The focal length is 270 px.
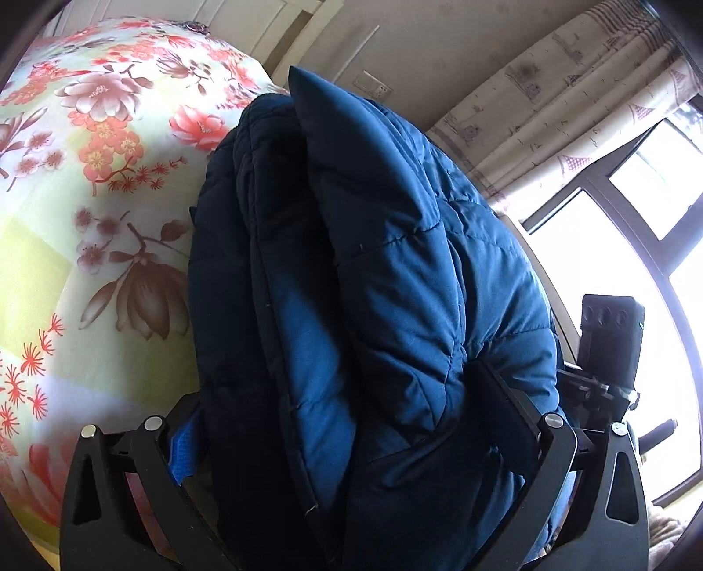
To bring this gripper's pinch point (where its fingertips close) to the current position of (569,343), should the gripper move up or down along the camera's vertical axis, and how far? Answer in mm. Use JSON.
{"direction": "down", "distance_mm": 99}

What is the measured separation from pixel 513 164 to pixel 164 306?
3.237 feet

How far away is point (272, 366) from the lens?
0.07 m

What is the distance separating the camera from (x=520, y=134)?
2.297 feet

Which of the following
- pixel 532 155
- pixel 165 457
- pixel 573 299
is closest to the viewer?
pixel 165 457

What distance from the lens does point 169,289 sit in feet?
0.37

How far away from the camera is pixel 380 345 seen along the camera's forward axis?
0.246ft

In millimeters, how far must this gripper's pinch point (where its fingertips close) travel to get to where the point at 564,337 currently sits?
683

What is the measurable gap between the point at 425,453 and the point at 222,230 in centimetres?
11.3

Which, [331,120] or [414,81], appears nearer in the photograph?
[331,120]

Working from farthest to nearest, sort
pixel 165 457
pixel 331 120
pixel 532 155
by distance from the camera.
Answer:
1. pixel 532 155
2. pixel 331 120
3. pixel 165 457

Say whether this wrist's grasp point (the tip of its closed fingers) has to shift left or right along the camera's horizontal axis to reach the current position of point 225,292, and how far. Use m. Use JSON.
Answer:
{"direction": "left", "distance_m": 0.047}

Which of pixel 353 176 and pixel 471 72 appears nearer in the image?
pixel 353 176

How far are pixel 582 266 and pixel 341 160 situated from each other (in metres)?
1.27

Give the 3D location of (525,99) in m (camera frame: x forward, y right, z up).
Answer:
(0.718, 0.690, 0.766)

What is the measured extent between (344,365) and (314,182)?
0.06 m

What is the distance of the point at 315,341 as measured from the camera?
7.5 centimetres

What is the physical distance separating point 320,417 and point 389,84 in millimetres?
1312

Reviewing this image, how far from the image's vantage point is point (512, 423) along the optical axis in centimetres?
7.1

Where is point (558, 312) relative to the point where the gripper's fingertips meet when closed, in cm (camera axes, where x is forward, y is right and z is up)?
(44.1, 54.8, -2.4)

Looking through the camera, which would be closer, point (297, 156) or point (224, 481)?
point (224, 481)

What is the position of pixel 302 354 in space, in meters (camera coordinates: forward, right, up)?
(0.072, -0.014, -0.017)

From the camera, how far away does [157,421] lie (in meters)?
0.06

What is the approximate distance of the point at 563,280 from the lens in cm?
92.9

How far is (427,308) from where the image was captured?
76 millimetres

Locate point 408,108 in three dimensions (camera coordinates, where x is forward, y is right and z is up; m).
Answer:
(1.055, 0.261, 0.863)
